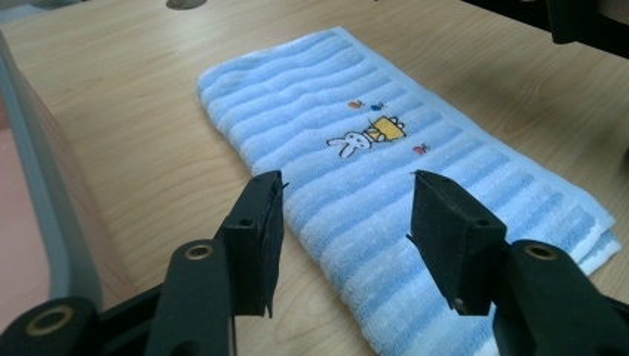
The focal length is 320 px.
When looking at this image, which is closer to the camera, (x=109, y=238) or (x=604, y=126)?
(x=109, y=238)

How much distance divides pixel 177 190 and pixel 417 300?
0.156m

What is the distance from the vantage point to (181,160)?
0.224 metres

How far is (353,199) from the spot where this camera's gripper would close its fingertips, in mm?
69

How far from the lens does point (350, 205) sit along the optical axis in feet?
0.585

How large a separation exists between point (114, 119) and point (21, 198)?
0.083 m

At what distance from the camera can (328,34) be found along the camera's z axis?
290 mm

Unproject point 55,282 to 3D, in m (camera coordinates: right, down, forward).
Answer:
(-0.061, 0.025, 0.075)

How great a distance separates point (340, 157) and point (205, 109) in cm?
12.7

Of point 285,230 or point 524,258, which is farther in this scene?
point 285,230

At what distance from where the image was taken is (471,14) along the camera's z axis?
363mm

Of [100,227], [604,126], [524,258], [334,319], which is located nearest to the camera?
[524,258]

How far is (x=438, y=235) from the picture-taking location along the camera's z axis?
0.084 meters

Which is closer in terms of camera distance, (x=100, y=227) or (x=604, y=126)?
(x=100, y=227)

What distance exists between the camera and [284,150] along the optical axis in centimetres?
20.3

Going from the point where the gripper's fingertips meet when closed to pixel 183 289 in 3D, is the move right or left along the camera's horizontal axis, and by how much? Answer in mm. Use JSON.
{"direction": "left", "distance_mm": 33}

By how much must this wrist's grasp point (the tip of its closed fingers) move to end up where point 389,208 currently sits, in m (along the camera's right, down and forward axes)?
(0.032, 0.009, 0.065)

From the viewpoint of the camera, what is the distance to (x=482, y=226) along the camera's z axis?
2.77 inches

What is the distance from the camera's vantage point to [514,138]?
235 millimetres

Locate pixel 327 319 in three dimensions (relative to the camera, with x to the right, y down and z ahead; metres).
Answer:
(0.006, 0.069, 0.156)

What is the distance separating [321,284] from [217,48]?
0.260 m

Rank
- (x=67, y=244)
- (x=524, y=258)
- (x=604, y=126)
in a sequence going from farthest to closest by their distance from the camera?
(x=604, y=126) > (x=67, y=244) > (x=524, y=258)

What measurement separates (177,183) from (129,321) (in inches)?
6.31

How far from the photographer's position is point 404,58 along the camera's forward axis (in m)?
0.304

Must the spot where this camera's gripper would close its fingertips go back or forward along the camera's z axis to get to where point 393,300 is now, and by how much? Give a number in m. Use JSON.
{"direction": "forward", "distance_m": 0.033}

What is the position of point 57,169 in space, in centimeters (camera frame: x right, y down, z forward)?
(-9.1, -0.3, 11.2)

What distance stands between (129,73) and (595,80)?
1.368ft
